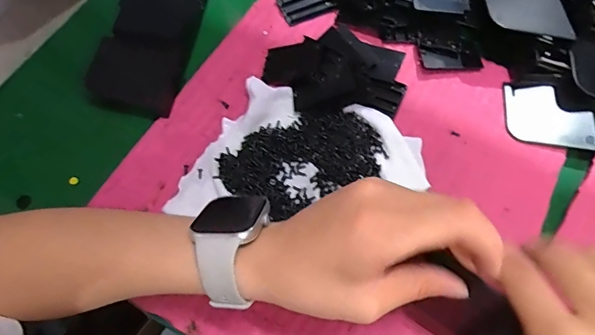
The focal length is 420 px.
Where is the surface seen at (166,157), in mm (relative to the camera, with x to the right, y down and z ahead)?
(-106, -8, 342)

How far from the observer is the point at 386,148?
0.345m

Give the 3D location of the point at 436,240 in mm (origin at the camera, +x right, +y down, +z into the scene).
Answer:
(62, 32, 185)

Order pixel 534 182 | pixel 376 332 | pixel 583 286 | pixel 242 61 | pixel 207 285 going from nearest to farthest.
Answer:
pixel 583 286 < pixel 207 285 < pixel 376 332 < pixel 534 182 < pixel 242 61

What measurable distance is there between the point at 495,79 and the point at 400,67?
8.5 centimetres

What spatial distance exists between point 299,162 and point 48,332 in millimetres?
788

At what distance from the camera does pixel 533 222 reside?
32.5cm

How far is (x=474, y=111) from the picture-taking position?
0.364 m

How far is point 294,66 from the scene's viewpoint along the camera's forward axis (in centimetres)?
37.2

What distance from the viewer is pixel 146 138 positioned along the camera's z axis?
35.0cm

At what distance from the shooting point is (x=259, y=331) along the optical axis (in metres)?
0.297

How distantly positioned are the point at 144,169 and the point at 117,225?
0.250ft

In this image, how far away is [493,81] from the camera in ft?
1.223

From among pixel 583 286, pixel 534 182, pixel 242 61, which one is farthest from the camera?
pixel 242 61

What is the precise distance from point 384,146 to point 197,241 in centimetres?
18.0

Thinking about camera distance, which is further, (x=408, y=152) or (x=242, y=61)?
(x=242, y=61)

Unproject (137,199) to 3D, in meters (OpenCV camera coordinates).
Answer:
(-0.126, 0.025, 0.333)

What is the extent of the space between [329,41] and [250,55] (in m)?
0.073

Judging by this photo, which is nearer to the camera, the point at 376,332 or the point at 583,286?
the point at 583,286

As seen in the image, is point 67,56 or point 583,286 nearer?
point 583,286

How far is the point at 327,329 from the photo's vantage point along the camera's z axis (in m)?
0.297

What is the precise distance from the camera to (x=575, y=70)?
1.131 feet

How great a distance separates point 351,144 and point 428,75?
0.343 feet
